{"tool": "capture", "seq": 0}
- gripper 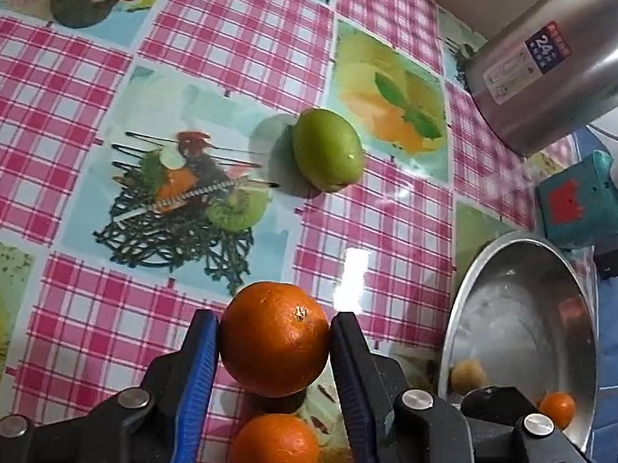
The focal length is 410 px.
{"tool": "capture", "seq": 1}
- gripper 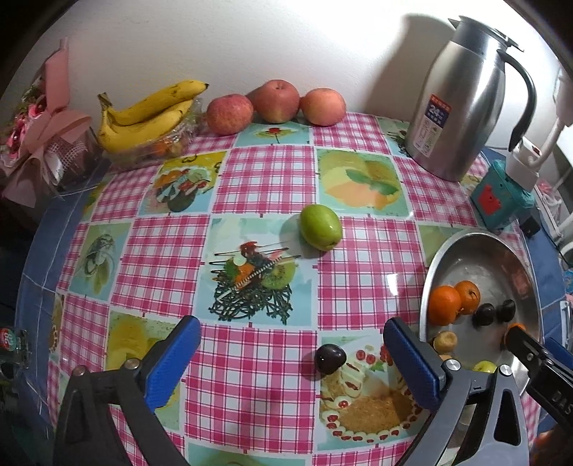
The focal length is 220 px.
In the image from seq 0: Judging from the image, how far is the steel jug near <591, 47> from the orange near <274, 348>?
34.8 centimetres.
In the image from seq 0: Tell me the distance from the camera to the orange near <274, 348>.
11.0 centimetres.
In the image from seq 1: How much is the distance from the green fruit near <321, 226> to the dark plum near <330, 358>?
11.6 centimetres.
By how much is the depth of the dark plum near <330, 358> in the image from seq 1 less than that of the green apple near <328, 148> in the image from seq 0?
5.9 centimetres.
